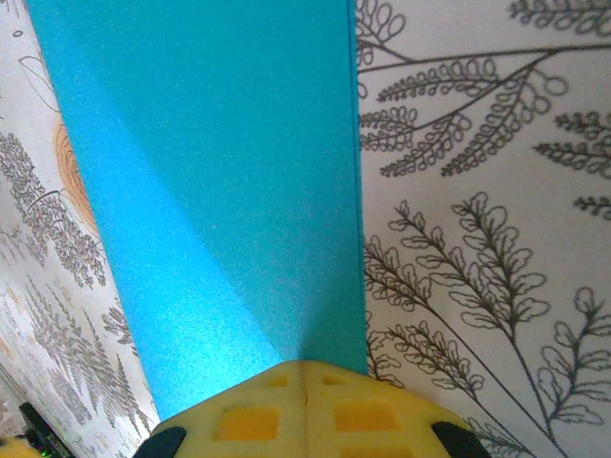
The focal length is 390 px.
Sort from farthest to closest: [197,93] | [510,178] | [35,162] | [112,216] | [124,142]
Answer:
1. [35,162]
2. [112,216]
3. [124,142]
4. [197,93]
5. [510,178]

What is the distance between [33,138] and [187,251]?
90 mm

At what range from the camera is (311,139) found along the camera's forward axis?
6.5 cm

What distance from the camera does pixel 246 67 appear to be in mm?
67

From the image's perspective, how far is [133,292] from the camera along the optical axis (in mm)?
133

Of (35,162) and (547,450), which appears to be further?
(35,162)

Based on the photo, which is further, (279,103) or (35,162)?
(35,162)

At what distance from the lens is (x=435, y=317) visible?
0.212 feet

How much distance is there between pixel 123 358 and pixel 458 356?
0.159 metres

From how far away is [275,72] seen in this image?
0.210ft

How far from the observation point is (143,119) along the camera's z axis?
0.092 m

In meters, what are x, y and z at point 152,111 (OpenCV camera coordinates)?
(-0.035, -0.027, 0.088)

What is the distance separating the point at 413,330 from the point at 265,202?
0.118ft

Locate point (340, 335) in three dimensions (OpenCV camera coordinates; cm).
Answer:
(0.7, 2.2, 7.9)

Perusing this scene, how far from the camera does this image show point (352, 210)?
0.066 meters

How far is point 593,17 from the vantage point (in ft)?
0.129

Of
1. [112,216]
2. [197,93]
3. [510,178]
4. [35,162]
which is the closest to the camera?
[510,178]

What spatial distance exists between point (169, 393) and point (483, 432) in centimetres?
12.0

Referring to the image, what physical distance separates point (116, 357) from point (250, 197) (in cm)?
14.4

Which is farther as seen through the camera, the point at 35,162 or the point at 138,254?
the point at 35,162

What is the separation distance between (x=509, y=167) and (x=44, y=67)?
130mm

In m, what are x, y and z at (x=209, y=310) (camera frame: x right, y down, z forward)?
(-0.026, 0.022, 0.107)

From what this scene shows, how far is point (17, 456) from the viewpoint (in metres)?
0.164
